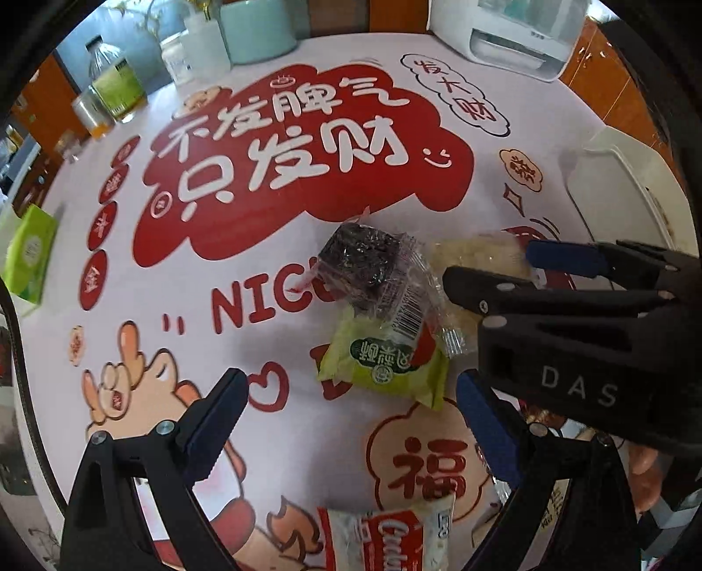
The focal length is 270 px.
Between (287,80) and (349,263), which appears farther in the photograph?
(287,80)

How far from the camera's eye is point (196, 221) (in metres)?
0.19

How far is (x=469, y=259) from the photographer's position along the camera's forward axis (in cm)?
14.2

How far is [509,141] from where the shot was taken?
21.3 centimetres

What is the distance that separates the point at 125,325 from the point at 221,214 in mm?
121

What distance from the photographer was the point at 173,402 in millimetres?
144

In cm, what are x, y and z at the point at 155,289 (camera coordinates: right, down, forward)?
(-14.9, -0.6, 16.9)

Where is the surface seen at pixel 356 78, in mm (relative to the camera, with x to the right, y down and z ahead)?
(10, -264, 247)

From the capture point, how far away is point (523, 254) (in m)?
0.15

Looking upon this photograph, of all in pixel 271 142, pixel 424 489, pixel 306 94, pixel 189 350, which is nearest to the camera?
pixel 424 489

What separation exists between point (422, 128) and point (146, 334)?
0.30 meters

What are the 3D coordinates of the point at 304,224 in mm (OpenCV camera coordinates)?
(-31, -51, 181)

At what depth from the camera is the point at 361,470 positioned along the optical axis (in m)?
0.13

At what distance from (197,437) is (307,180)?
0.18m

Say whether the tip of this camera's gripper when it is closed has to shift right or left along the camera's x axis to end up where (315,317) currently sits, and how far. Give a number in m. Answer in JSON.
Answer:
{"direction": "left", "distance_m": 0.020}

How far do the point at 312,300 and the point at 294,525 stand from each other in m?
0.15

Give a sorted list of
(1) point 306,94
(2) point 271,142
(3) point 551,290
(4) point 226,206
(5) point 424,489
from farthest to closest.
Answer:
(1) point 306,94
(2) point 271,142
(4) point 226,206
(5) point 424,489
(3) point 551,290

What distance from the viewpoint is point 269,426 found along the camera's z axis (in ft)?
0.46

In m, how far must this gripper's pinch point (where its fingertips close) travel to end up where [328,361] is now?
0.02

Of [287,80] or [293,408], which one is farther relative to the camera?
[287,80]

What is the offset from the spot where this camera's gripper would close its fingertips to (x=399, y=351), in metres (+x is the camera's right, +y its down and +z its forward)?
(0.027, -0.007, 0.006)

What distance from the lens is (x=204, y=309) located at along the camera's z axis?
164 mm

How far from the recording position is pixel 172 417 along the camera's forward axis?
14.1 centimetres

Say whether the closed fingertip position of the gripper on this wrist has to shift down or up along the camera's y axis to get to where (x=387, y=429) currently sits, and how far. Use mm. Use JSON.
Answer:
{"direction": "down", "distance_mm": 41}

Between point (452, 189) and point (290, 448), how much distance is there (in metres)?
0.21

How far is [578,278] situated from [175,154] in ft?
1.34
